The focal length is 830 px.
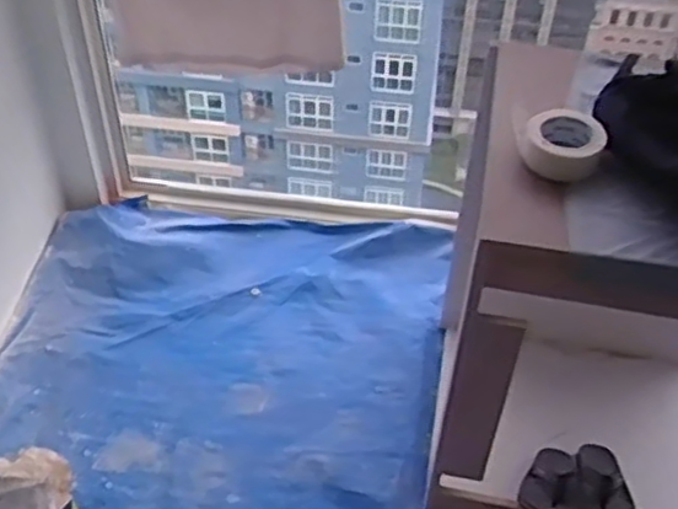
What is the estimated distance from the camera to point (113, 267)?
2061 millimetres

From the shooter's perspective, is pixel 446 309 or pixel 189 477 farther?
pixel 446 309

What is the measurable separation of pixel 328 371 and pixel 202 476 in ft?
1.249

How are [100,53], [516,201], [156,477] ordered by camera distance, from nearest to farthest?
[516,201], [156,477], [100,53]

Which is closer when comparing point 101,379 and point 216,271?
point 101,379

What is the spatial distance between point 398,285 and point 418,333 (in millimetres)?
170

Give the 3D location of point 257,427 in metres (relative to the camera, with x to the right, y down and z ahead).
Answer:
(-0.179, 0.378, 1.825)

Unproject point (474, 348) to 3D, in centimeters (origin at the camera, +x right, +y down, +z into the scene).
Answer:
(21.7, 15.0, 134.2)

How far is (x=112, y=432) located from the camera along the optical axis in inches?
69.14

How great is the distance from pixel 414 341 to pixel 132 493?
2.354 ft

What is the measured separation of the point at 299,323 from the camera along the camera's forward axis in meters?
2.010

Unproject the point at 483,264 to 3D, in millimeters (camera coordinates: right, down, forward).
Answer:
(202, 15, 1177)

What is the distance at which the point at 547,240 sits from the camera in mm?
1142

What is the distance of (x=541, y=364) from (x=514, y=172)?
3.162 feet

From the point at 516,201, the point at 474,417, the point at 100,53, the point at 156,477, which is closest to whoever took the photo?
the point at 516,201

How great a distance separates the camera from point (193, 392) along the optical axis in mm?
1849

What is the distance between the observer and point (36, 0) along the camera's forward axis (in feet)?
5.888

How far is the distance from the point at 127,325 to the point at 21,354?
24.3 centimetres

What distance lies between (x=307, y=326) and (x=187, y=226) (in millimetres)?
424

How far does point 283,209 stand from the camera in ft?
7.223

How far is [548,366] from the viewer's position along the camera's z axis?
2053 mm

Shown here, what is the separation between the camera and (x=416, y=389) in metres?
1.876

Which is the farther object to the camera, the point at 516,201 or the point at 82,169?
the point at 82,169
